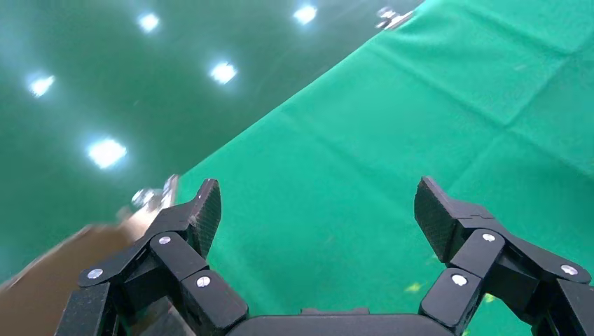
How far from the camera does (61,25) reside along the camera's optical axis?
63.1cm

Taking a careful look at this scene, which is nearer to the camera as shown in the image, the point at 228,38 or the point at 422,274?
the point at 422,274

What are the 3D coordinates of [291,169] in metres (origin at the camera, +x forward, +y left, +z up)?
(0.505, 0.011, 0.003)

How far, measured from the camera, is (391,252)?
1.487 feet

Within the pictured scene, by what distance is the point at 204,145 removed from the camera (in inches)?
20.58

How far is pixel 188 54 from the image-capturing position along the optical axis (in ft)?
2.00

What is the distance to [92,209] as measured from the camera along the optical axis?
469 mm

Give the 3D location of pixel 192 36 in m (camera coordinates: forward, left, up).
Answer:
(0.629, 0.217, 0.282)

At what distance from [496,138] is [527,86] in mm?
158

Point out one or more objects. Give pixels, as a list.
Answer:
- carton (62, 269)

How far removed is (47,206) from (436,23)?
32.47 inches

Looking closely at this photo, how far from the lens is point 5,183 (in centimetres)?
48.6

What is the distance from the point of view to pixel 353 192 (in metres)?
0.49

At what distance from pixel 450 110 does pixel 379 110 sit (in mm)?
134

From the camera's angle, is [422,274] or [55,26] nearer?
[422,274]

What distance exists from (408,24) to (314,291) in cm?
59.2

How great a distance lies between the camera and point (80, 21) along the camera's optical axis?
637 mm
